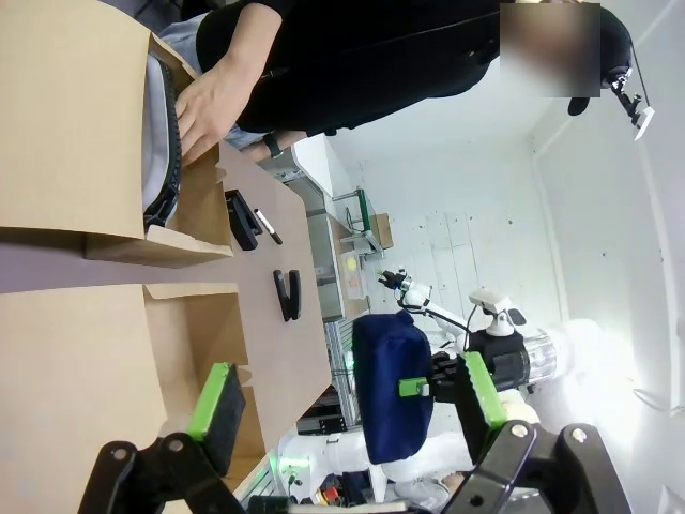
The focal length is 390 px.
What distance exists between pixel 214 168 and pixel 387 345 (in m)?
0.327

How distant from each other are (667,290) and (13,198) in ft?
8.173

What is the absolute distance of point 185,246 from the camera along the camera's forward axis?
0.375 metres

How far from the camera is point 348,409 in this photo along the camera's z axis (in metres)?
1.986

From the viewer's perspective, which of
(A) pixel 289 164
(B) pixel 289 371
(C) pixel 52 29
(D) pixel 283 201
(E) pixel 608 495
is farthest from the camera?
(A) pixel 289 164

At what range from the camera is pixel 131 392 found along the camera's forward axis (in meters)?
0.268

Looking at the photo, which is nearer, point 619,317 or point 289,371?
point 289,371

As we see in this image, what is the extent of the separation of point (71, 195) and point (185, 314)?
0.285m

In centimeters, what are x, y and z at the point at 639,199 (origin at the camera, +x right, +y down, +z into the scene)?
(175.0, -37.1, 179.2)

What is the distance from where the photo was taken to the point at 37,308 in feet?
0.672

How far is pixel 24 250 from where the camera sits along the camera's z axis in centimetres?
25.4

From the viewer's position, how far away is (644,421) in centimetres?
177.7

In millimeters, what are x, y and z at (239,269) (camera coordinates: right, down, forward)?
(-187, 12, 687)

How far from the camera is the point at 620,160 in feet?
6.284

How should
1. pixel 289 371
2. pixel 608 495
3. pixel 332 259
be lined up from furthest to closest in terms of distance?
pixel 332 259 → pixel 289 371 → pixel 608 495

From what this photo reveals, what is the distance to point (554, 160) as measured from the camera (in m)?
2.775

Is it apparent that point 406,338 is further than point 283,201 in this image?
No

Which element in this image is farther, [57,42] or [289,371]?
[289,371]

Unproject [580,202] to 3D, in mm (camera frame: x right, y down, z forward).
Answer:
(1780, -447, 2503)

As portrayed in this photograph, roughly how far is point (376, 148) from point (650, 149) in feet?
7.098

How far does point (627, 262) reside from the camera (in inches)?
78.90

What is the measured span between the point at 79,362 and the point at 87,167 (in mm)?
151

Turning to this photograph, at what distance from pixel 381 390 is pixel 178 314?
28.2 cm
